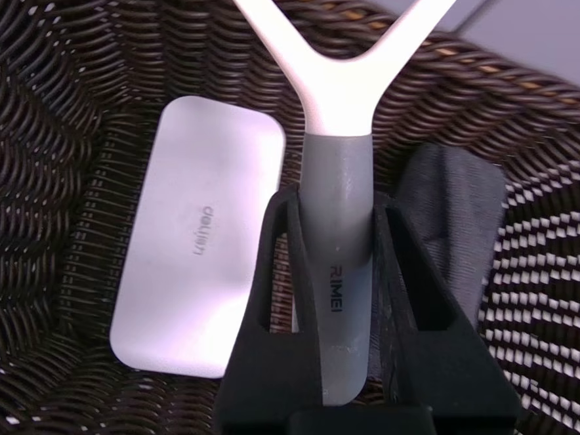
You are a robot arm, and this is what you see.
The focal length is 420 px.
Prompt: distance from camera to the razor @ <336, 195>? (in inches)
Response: About 5.4 in

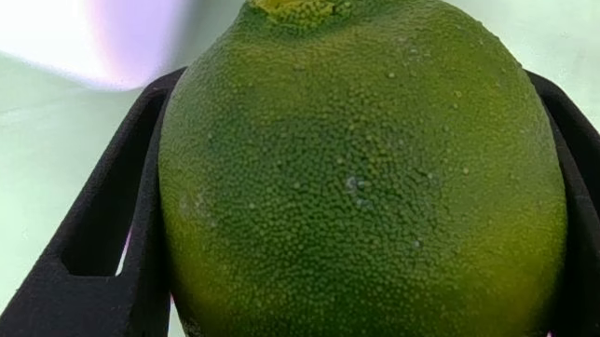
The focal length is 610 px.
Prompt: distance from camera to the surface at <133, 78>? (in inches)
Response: About 6.8 in

